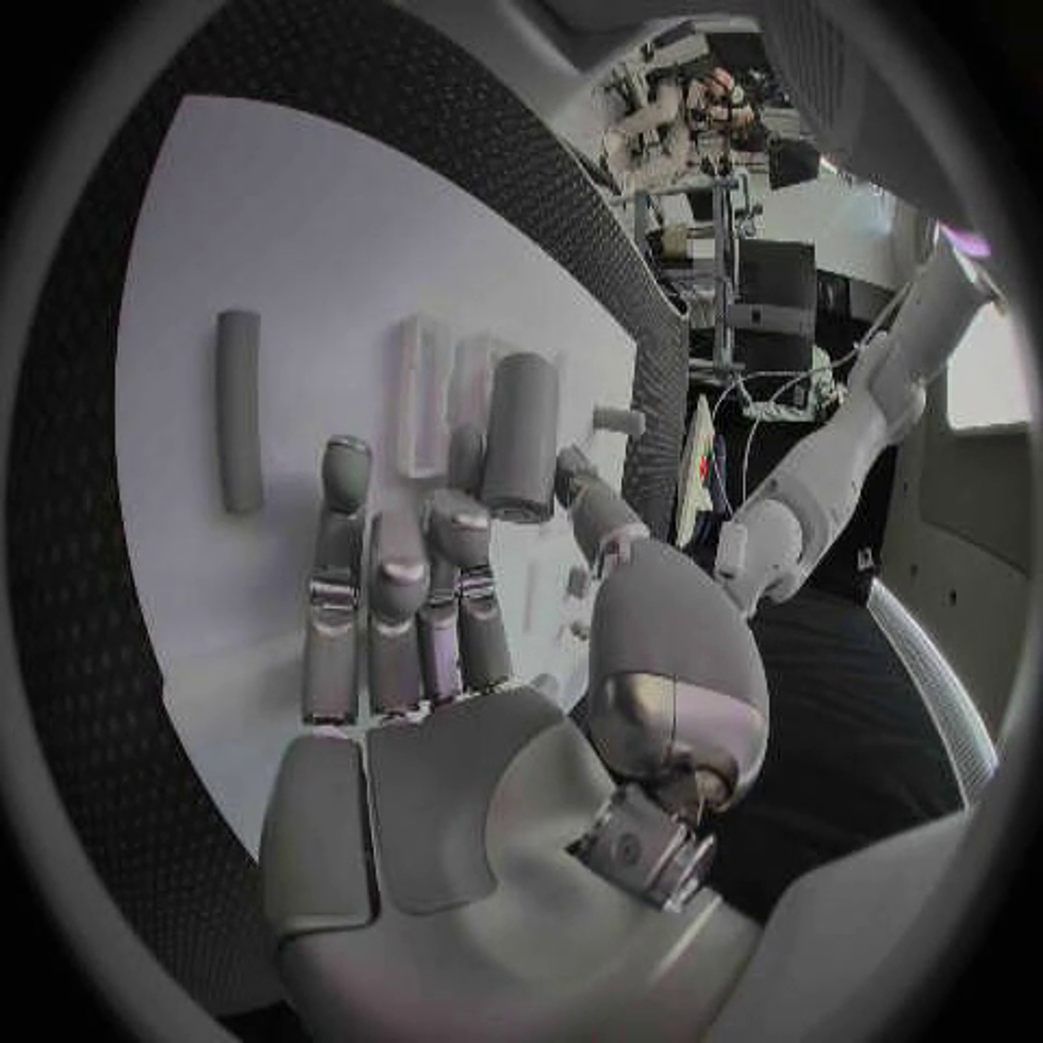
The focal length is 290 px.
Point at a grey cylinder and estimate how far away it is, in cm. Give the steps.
Position in the image: (522, 418)
Edge pixels: (488, 435), (556, 439)
Size in the image = √((556 - 488)² + (439 - 435)²) = 68 px
Real size ≈ 2.9 cm
Depth = focal length · real size / size in the image = 290 · 2.9 / 68 = 12.4 cm
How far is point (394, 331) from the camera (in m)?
0.107
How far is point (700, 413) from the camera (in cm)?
114.9
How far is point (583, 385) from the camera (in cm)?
21.6
